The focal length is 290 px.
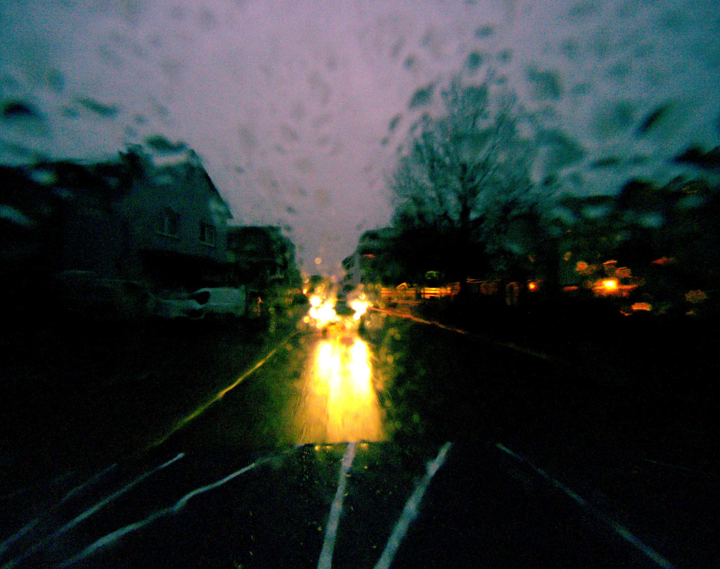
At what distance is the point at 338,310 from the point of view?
12.3 metres

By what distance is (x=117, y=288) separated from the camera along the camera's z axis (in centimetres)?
948

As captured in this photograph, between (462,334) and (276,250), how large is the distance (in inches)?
886

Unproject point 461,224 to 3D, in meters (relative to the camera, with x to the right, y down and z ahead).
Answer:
(4.31, -2.52, 12.41)

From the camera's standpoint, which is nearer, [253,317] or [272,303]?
[253,317]

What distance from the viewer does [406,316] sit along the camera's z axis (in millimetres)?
18578

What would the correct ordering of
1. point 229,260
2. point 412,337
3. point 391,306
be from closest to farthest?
point 412,337 < point 229,260 < point 391,306

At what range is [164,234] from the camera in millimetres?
13715

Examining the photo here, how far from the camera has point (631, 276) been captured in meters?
27.5

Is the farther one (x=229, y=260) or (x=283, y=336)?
(x=229, y=260)

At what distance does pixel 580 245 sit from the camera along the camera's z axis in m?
33.4

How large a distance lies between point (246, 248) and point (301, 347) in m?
22.9

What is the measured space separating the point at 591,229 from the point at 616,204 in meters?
3.38

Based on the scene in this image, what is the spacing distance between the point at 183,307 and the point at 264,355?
4.21 meters

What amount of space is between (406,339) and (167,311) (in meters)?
8.16

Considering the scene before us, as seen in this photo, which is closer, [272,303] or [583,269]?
[272,303]

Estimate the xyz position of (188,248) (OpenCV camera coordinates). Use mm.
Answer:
(-9130, -1895, 15049)

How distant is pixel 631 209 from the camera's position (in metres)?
28.4

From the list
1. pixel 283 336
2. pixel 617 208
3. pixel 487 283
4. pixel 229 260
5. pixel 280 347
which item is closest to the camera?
pixel 280 347

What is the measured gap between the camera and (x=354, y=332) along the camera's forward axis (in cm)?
1219

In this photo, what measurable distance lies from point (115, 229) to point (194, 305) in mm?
5297

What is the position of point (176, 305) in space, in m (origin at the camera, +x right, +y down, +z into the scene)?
(-6.40, 0.74, 9.77)

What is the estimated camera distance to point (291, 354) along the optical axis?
8181 mm
